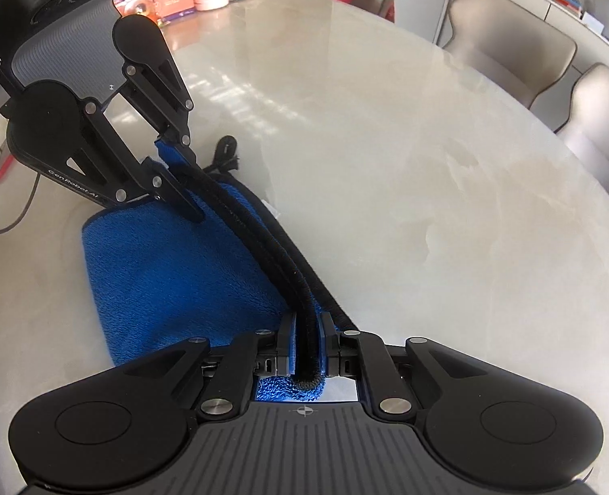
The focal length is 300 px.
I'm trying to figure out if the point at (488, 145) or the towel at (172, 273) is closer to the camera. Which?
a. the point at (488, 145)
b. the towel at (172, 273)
b
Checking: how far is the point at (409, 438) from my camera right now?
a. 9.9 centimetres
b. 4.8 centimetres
b
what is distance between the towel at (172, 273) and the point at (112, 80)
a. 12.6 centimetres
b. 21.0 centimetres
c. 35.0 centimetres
a
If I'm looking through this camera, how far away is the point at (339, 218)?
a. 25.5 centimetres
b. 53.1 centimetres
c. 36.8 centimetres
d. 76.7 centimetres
a
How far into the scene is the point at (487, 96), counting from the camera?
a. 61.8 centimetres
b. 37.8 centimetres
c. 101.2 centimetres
b
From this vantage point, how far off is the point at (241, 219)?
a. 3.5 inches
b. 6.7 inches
b
